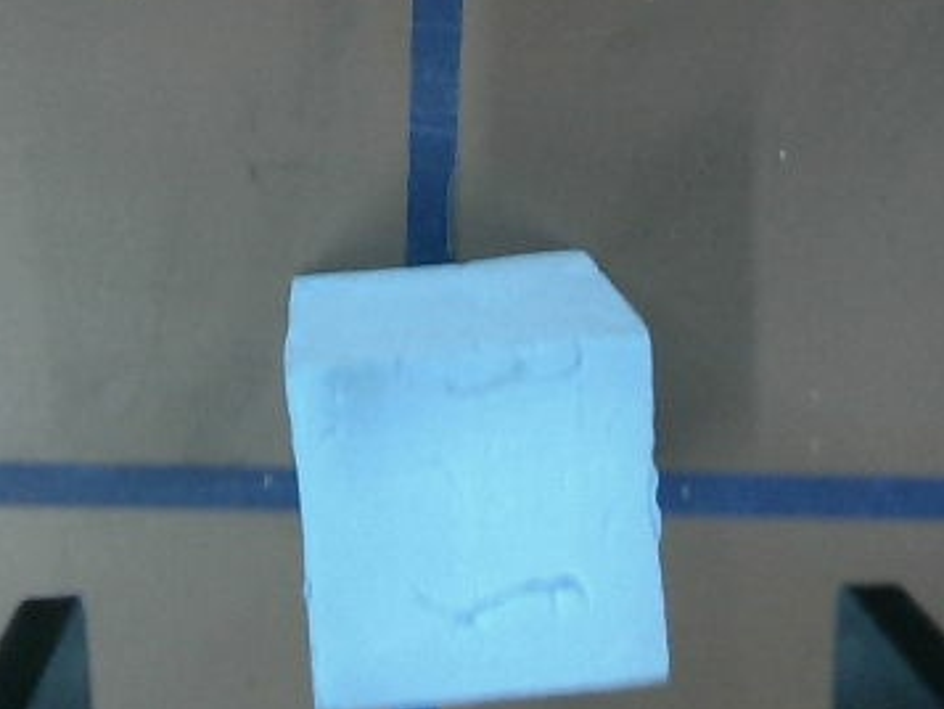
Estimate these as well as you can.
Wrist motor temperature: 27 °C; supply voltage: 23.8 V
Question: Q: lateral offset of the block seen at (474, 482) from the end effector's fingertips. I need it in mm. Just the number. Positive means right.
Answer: 6

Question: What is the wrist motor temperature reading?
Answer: 27 °C

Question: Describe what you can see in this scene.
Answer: A light blue block with a few dents and marks sits on a grey-brown surface. Strips of darker blue tape run across the surface, one up and down and one side to side. Dark gripper fingers show at the lower left and lower right corners.

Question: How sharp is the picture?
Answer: The picture is somewhat soft and blurry, with little fine detail.

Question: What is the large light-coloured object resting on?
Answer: It is resting on a grey-brown surface, over strips of blue tape.

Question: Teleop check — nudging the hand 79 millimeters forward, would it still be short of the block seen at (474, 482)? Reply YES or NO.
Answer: NO

